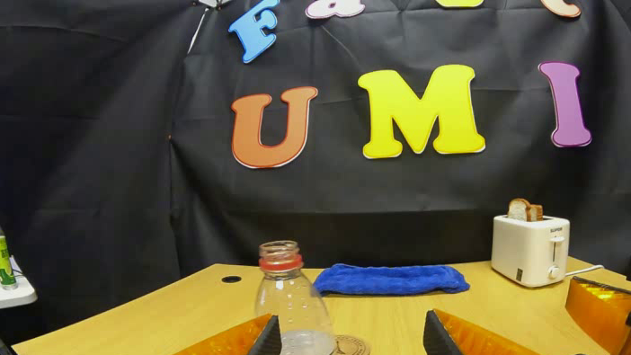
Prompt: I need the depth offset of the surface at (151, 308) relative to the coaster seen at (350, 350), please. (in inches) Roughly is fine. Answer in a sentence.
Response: Taking the coaster seen at (350, 350) as the reference, the surface at (151, 308) is farther away by 6 inches.

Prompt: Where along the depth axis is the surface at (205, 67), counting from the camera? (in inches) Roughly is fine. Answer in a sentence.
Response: The surface at (205, 67) lies at roughly 37 inches from the camera.

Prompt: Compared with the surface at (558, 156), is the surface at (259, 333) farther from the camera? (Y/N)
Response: N

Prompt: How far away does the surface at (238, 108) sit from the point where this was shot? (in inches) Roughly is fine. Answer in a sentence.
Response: Measured from the camera, the surface at (238, 108) is 35 inches away.

